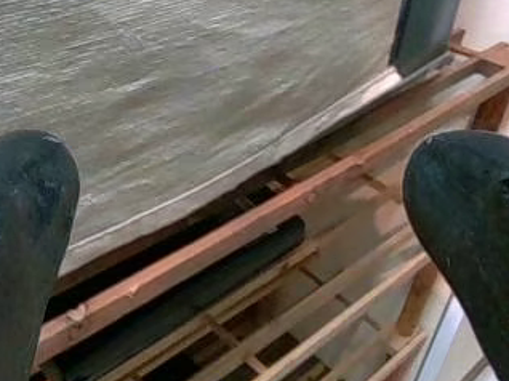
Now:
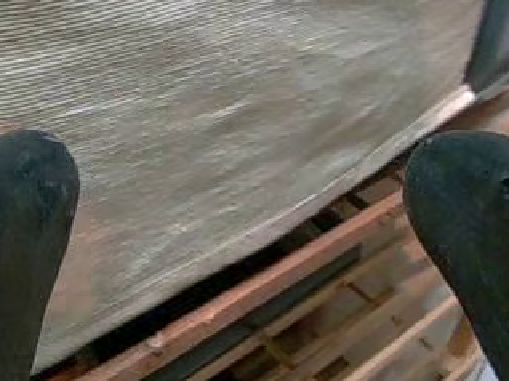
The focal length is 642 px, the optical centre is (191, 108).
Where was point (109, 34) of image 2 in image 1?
[6, 10]
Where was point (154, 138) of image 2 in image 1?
[60, 112]
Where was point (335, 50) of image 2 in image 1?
[244, 29]
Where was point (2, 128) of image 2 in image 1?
out of view
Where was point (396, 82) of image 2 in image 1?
[314, 62]
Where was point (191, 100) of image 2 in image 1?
[96, 75]
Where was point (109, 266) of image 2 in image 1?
hidden
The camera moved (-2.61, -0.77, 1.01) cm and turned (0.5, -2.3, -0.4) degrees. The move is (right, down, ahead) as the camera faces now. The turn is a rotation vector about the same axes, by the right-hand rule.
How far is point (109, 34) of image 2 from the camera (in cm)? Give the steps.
Same point in image 1: (6, 10)
Lens distortion: small
With the camera's turn undone = (6, 10) rotated by (-0.5, 2.3, 0.4) degrees = (34, 16)
Parallax in x = 34 - 109 = -75 px
Pixels from centre = 34 - 191 = -157 px
Depth = (focal length × move right - pixels from centre × move ahead) / parallax = (642 × (-2.61) - (-157) × 1.01) / (-75) = (-1675.62 - (-158.57)) / (-75) = -1517.05 / (-75) = 20.2 cm
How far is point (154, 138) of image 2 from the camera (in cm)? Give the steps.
Same point in image 1: (60, 112)
Lens distortion: small
With the camera's turn undone = (60, 112) rotated by (-0.5, 2.3, 0.4) degrees = (87, 117)
Parallax in x = 87 - 154 = -67 px
Pixels from centre = 87 - 191 = -104 px
Depth = (focal length × move right - pixels from centre × move ahead) / parallax = (642 × (-2.61) - (-104) × 1.01) / (-67) = (-1675.62 - (-105.04)) / (-67) = -1570.58 / (-67) = 23.4 cm
